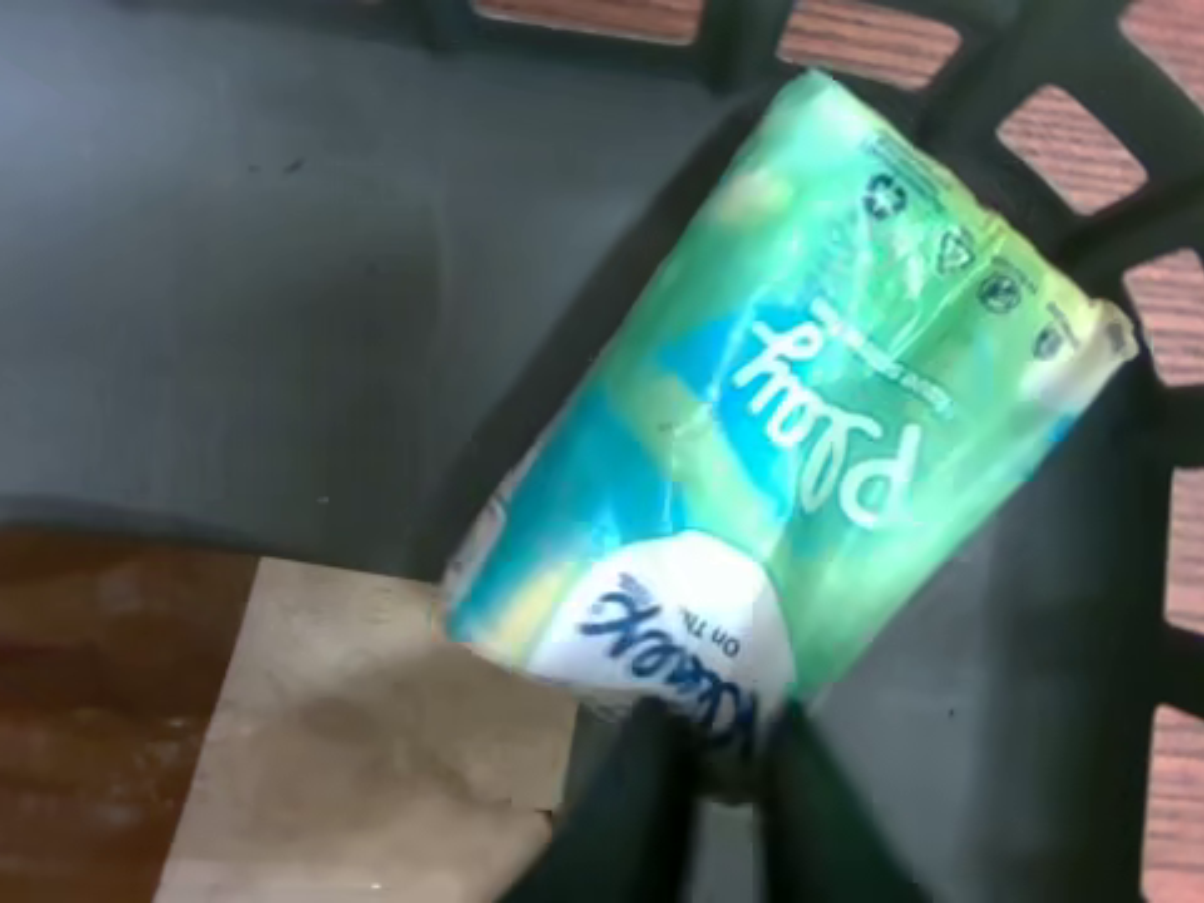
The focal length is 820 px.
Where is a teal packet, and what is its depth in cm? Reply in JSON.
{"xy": [859, 359], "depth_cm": 8.5}
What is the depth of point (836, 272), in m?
0.08
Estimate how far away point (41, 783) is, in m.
0.09
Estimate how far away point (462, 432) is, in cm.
11.0
